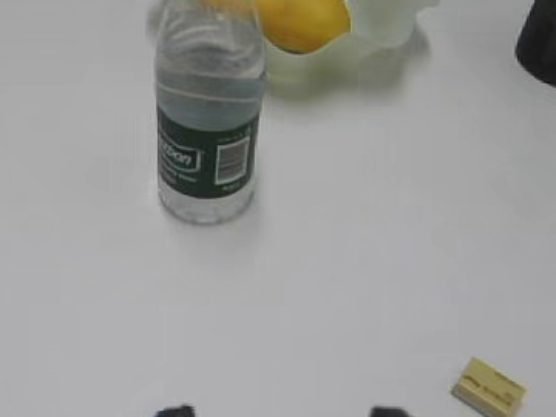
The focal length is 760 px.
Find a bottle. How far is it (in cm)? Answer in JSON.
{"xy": [209, 88], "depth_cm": 38.3}
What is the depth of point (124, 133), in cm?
50.8
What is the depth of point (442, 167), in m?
0.516
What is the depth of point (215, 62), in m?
0.376
